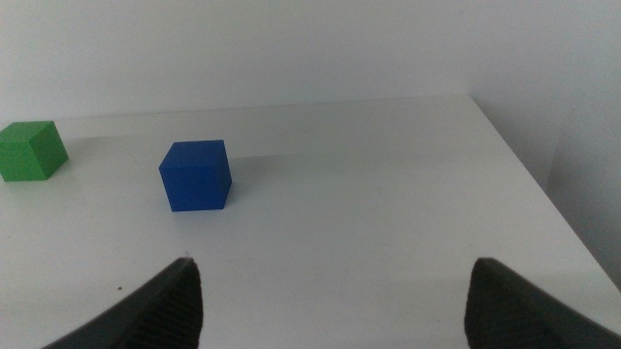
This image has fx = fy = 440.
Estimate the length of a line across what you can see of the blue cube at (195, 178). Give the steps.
True size ≈ 6.8 cm
Edges: (193, 142), (197, 209)
Apparent size = √((197 - 193)² + (209 - 142)²) = 67 px
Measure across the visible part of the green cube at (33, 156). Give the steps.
True size ≈ 7.2 cm
Edges: (33, 121), (34, 180)
Apparent size = √((34 - 33)² + (180 - 121)²) = 59 px
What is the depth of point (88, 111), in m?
0.640
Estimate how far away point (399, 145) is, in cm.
51.4
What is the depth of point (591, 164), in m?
0.566
